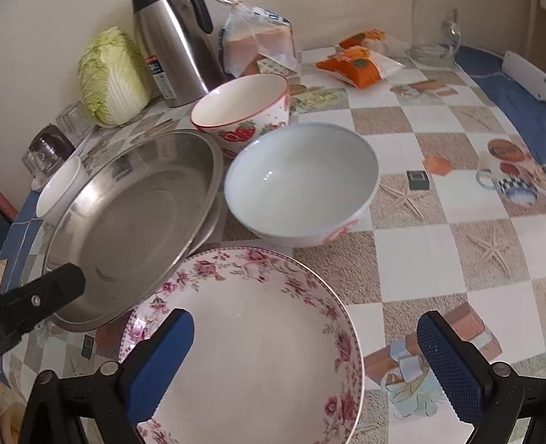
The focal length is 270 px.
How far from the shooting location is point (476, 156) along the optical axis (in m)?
0.214

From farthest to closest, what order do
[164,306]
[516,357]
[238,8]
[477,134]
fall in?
[238,8] > [477,134] > [164,306] > [516,357]

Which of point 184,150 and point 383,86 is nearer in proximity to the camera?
point 184,150

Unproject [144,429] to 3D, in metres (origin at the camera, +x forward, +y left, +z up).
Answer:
(0.133, 0.097, -0.144)

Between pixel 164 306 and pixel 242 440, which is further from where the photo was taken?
pixel 164 306

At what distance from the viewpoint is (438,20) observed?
29.2 cm

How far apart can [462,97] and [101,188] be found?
19.33 inches

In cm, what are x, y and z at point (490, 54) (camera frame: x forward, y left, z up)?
(32.2, -41.6, 34.6)

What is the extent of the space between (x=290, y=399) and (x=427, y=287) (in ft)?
0.400

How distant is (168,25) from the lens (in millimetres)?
336

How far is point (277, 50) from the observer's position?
35.5cm

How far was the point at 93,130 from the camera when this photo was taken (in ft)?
1.767

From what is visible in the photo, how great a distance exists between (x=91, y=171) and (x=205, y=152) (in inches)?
13.22

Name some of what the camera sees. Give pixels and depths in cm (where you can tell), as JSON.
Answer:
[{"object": "steel plate", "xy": [136, 221], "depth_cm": 24.8}, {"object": "glass mug", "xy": [434, 33]}, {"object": "white power strip", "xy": [526, 74]}, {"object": "floral plate", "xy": [255, 362], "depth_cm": 16.4}]

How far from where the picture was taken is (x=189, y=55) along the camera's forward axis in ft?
1.263

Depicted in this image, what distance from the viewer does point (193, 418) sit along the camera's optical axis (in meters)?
0.148

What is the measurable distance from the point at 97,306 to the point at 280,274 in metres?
0.169

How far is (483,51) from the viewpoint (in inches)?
13.09
